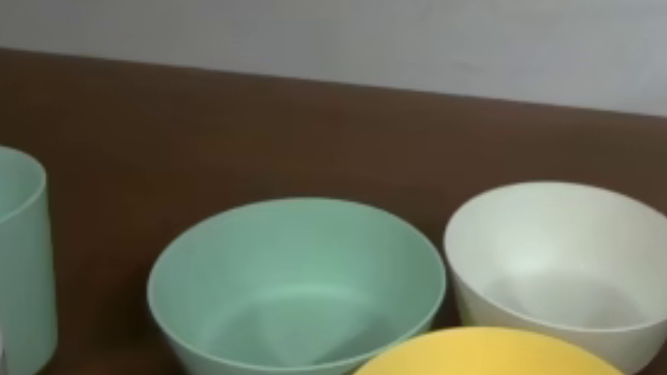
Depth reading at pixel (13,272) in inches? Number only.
12.9
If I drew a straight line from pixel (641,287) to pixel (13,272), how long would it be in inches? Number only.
10.7
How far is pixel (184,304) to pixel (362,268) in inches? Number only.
3.3
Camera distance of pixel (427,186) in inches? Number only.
19.4
